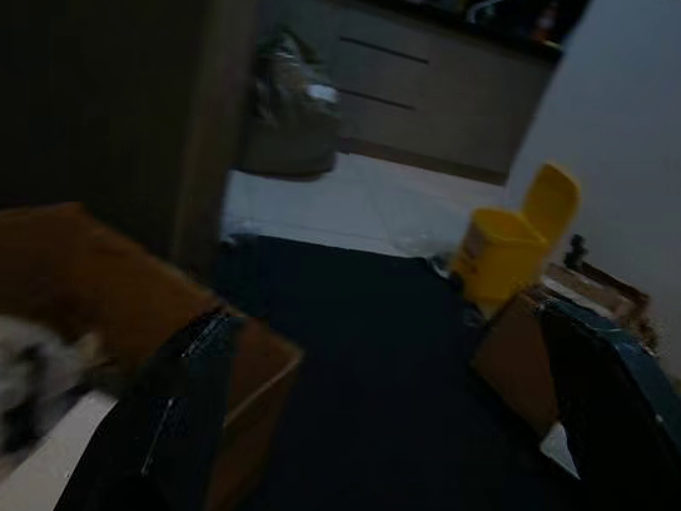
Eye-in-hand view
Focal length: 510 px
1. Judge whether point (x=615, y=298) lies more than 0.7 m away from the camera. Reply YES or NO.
YES
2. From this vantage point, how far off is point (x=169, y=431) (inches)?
About 2.9 in
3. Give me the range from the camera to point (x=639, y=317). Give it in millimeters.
About 1158 mm
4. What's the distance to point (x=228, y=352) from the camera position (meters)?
About 0.105 m
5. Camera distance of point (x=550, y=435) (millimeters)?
About 1093 mm
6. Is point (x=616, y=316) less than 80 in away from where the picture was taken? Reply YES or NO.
YES
